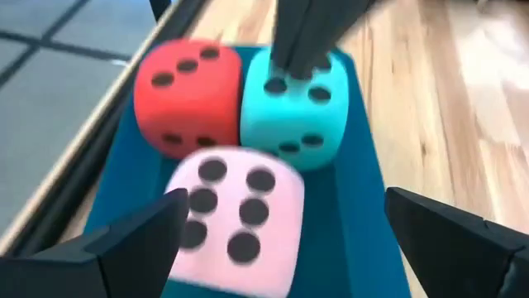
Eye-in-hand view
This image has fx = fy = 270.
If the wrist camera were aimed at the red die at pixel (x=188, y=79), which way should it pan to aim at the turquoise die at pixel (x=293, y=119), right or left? right
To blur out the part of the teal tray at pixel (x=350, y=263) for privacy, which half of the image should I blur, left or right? right
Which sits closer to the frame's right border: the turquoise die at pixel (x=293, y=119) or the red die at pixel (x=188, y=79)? the turquoise die
